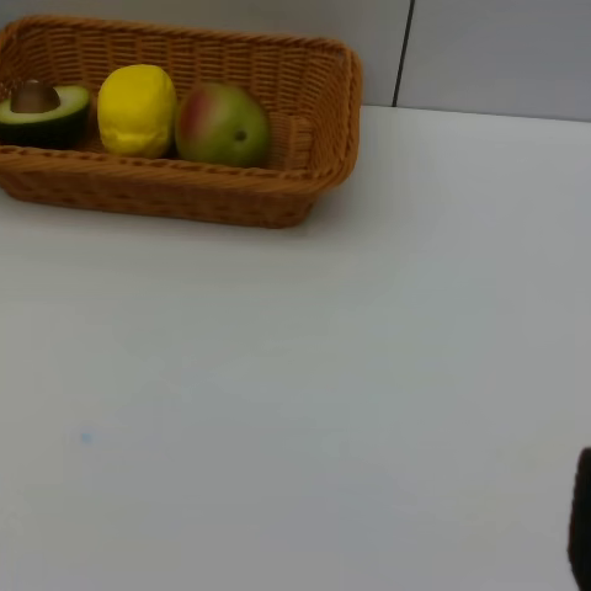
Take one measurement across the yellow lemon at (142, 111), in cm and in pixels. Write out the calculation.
Real size ~ 5.4 cm
Opposite edges: (97, 111), (175, 111)
Size in pixels = 175 - 97 = 78 px
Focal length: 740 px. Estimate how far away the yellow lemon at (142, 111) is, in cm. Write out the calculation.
Depth = focal length * real size / size in pixels = 740 * 5.4 / 78 = 51.2 cm
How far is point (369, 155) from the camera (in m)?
0.601
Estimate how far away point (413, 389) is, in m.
0.434
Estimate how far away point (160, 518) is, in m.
0.374
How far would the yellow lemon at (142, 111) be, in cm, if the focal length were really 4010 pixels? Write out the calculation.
Depth = focal length * real size / size in pixels = 4010 * 5.4 / 78 = 277.6 cm
